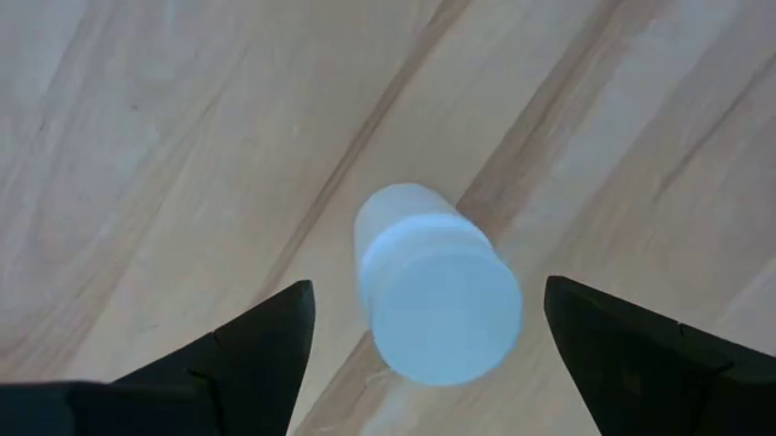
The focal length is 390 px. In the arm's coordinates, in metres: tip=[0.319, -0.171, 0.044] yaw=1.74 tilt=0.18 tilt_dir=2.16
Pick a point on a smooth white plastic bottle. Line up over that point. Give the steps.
Smooth white plastic bottle: pixel (440, 296)
Spot straight below the gripper: (427, 290)
Offset right in the image ≈ -0.003 m
Offset up in the image ≈ 0.009 m
Image right, in the arm's axes = (cos(yaw), sin(yaw)) = (cos(1.74), sin(1.74)) = (-0.168, 0.986)
Image up, in the arm's axes = (-sin(yaw), cos(yaw)) = (-0.986, -0.168)
Move = offset right × image right + offset up × image up = -0.003 × (-0.168, 0.986) + 0.009 × (-0.986, -0.168) = (-0.008, -0.004) m
Goal = tip + move = (0.319, -0.171) + (-0.008, -0.004) = (0.311, -0.175) m
Distance to move = √((-0.008)² + (-0.004)²) = 0.009 m
Lined up to begin with (within 0.02 m)? 0.009 < 0.02, so yes
